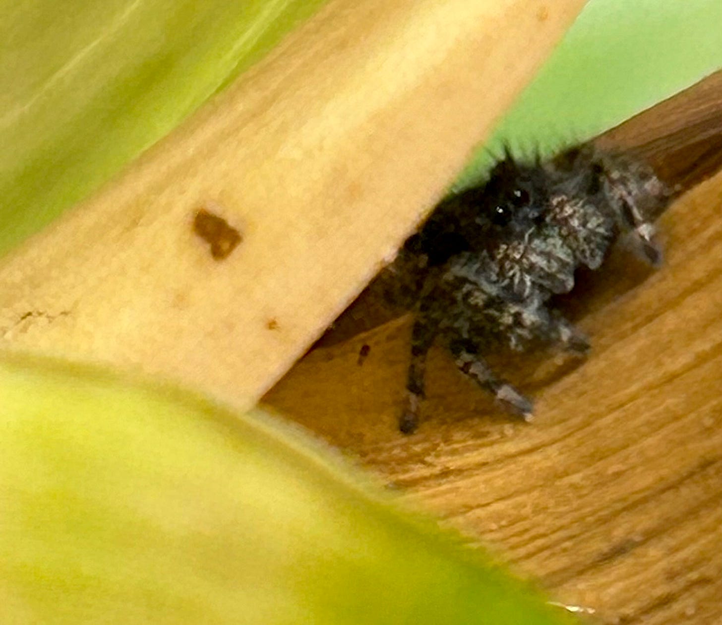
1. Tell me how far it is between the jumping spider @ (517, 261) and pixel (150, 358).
approx. 1.7 cm
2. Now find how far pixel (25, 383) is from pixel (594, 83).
approx. 3.8 cm
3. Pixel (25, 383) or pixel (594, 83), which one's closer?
pixel (25, 383)
